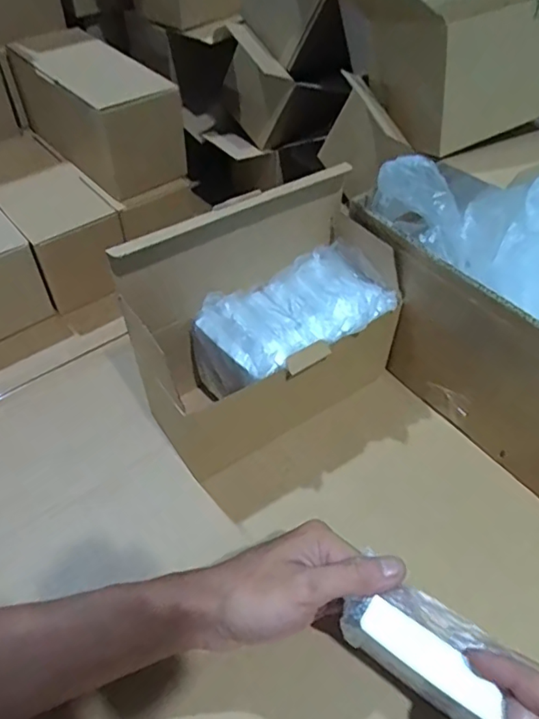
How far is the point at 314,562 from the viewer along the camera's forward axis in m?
0.306

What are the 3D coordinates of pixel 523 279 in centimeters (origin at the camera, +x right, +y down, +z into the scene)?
(18.9, -5.9, 38.6)

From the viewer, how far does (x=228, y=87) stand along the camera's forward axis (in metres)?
0.640

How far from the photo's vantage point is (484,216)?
43.9 cm

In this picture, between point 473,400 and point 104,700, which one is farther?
point 473,400

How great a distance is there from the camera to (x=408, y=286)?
0.436 m

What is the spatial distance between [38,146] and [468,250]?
0.527 metres

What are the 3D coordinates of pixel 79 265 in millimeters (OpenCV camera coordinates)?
(-203, -100, 554)

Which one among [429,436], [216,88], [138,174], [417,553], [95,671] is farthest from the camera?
[216,88]

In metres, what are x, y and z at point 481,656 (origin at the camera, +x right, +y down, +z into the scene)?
(0.109, 0.153, 0.268)

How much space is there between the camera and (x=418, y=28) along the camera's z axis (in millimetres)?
382

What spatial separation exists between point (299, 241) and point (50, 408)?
0.924 ft

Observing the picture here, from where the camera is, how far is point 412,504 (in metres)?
0.431

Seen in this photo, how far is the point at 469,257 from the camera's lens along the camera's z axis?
1.477 ft

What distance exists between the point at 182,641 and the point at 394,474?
22.2cm

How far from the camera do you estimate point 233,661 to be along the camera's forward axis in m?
0.347

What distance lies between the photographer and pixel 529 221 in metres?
0.409

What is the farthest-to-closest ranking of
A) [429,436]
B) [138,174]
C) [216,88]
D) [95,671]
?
[216,88]
[138,174]
[429,436]
[95,671]

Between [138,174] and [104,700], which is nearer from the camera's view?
[104,700]

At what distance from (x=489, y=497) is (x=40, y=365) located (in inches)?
17.21

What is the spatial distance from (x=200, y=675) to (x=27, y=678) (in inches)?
4.25

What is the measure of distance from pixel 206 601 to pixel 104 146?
1.501 ft
